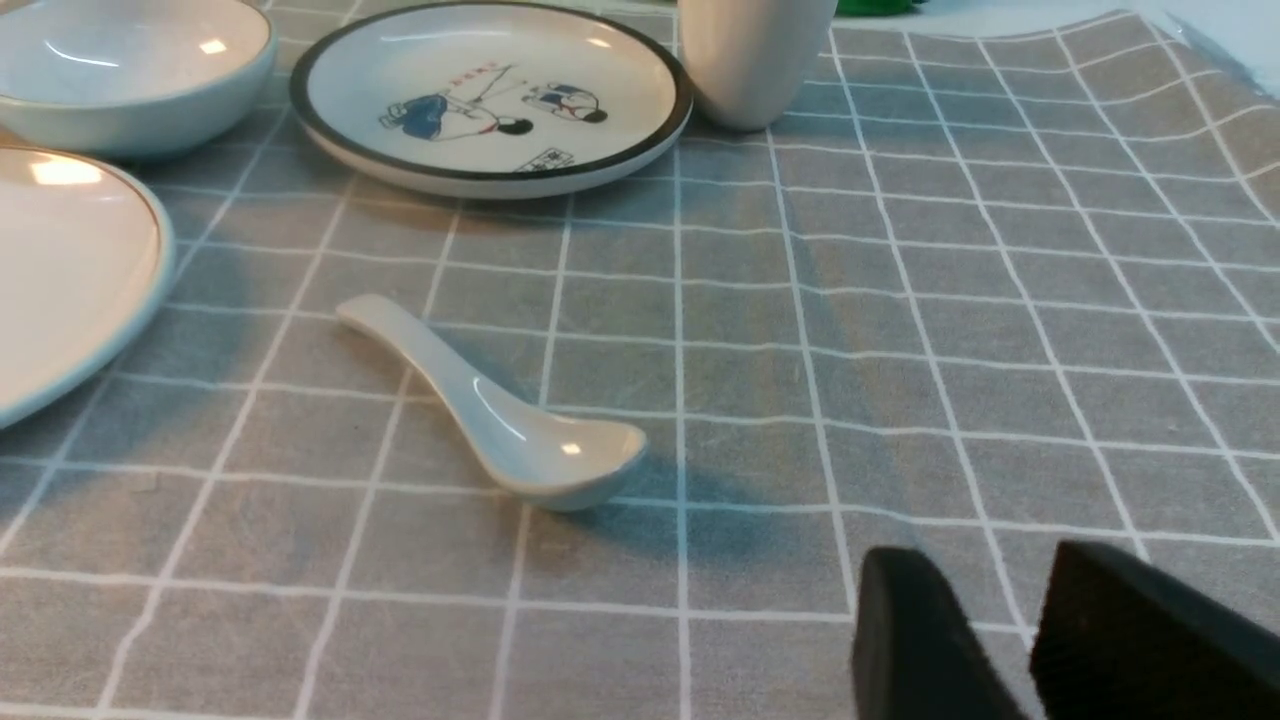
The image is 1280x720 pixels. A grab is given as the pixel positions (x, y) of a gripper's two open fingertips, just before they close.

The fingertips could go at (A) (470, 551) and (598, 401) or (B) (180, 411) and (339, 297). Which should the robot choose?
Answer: A

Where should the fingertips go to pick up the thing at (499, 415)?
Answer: [[418, 454], [519, 381]]

